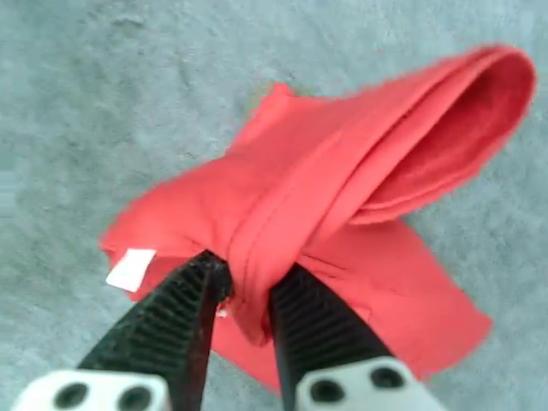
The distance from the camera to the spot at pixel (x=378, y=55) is 20.9 cm.
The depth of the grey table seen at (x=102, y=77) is 20.8 cm.
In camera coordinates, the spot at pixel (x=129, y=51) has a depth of 20.5 cm.
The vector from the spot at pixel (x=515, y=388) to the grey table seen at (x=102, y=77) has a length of 32.9 cm.
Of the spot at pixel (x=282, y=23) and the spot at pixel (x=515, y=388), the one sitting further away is the spot at pixel (x=515, y=388).
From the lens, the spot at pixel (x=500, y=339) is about 25.6 cm away.
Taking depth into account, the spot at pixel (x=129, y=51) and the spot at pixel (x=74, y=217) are 9.9 cm apart.
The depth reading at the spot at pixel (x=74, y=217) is 22.5 cm.
